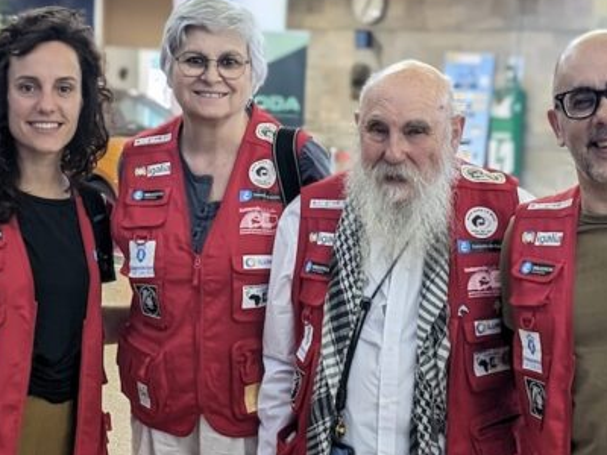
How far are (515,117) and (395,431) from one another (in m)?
15.0

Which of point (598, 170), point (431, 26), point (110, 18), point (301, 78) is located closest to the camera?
point (598, 170)

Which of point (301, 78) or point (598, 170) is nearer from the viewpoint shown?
point (598, 170)

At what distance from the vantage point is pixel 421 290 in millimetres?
2424

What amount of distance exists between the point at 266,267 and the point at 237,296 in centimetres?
10

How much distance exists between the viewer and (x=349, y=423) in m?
2.42

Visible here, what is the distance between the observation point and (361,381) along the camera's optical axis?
2410 mm

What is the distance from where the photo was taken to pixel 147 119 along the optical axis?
11.4 meters

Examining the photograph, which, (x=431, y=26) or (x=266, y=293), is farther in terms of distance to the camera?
(x=431, y=26)

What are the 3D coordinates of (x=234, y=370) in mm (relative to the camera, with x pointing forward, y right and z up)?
(2705, -167, -346)

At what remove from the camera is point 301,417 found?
250 centimetres

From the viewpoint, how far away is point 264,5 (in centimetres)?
1128

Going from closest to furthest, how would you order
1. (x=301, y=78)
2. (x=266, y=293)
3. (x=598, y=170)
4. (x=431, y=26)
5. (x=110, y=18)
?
(x=598, y=170) < (x=266, y=293) < (x=301, y=78) < (x=431, y=26) < (x=110, y=18)

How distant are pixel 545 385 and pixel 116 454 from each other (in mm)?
3113

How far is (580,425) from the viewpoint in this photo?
7.46 ft

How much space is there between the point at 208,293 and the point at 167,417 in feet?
1.12

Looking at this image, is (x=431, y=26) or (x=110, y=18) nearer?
(x=431, y=26)

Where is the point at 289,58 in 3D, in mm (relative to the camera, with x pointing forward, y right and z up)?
(10434, -135, 1587)

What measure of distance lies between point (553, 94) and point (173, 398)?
116cm

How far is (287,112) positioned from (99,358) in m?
8.22

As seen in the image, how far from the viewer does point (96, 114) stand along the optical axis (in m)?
2.75

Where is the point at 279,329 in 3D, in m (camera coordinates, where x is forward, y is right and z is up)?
(2.60, -0.05, -0.24)

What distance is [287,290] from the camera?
8.43 ft
